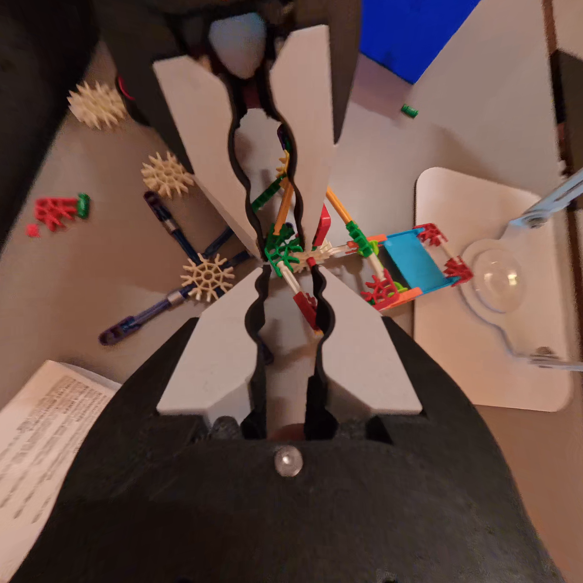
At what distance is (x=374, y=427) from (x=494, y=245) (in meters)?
0.267

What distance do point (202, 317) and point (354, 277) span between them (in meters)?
0.152

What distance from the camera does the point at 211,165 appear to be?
11.7cm

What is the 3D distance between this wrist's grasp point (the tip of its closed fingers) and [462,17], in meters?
0.271

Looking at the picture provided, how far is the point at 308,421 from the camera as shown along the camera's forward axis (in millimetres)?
182

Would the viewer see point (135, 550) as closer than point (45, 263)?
Yes

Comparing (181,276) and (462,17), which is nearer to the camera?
(181,276)

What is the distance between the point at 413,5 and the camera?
21.6cm

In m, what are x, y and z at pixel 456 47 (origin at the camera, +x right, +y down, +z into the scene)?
(0.203, -0.301, 0.301)

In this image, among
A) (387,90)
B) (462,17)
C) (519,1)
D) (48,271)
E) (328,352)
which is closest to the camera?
(328,352)

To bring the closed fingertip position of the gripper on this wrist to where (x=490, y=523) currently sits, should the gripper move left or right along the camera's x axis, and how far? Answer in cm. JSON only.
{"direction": "right", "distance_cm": 3.5}

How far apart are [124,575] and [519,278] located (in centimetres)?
32.1

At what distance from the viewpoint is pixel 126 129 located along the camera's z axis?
19.8 centimetres

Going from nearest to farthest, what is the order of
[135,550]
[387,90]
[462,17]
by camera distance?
1. [135,550]
2. [462,17]
3. [387,90]

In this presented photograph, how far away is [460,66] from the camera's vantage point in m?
0.296

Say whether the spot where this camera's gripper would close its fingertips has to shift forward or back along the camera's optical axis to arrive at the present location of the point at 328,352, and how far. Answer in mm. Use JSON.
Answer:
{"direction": "back", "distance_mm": 74}

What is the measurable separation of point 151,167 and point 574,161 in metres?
0.478

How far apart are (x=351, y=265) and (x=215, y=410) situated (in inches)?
6.98

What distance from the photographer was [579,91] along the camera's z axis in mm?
335

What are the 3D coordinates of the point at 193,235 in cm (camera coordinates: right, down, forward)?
(-7.7, -4.4, 19.3)

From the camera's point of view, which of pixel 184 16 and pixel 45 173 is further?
pixel 45 173

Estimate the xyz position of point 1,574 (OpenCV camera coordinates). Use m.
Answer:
(-0.141, 0.137, 0.119)

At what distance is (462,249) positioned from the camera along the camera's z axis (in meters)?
0.240

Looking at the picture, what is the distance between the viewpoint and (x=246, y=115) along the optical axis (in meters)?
0.224

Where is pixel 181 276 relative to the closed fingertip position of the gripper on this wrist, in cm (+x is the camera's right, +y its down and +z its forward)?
(-8.1, 0.4, 2.6)

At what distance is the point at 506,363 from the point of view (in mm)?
225

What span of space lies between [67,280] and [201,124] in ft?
0.479
